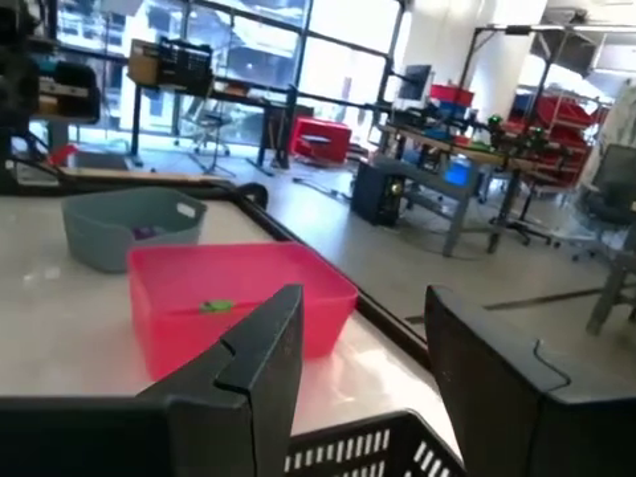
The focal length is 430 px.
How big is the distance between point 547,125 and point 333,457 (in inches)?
179.57

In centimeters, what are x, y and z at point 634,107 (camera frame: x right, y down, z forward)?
(290.6, -120.1, 383.1)

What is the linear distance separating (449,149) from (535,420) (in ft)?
12.58

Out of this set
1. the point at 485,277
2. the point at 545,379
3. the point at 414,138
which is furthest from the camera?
the point at 414,138

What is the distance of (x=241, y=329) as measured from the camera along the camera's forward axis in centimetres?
8.0

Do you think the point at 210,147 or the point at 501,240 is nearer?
the point at 501,240

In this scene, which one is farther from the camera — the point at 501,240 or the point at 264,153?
the point at 264,153

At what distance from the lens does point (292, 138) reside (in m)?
4.88

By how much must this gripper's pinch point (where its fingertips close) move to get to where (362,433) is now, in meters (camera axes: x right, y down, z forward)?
(0.012, 0.098, 0.147)

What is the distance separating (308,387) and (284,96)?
4.60 metres

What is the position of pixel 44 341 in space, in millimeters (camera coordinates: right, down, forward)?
(-215, 81, 345)

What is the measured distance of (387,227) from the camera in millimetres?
3957

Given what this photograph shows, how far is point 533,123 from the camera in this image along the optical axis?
13.298 ft

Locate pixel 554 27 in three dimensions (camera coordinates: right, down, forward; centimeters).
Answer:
(227.6, -203.5, 404.4)

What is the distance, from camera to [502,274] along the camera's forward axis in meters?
3.36

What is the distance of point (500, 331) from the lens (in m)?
0.08

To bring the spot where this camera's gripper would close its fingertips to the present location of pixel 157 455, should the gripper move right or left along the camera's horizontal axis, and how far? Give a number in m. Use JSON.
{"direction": "left", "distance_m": 0.029}

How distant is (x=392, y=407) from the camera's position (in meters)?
0.35

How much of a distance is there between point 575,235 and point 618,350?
2236 mm

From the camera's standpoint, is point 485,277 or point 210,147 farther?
point 210,147

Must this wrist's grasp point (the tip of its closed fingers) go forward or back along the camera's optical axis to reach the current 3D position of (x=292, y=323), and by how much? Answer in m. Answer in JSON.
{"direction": "back", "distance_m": 0.022}

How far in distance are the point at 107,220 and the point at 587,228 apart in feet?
15.94

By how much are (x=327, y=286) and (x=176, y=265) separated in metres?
0.15

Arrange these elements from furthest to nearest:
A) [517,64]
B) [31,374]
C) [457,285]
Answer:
[517,64], [457,285], [31,374]

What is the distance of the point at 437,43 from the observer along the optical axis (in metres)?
4.54

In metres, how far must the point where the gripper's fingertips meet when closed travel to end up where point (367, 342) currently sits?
0.34

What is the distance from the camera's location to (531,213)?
4699 mm
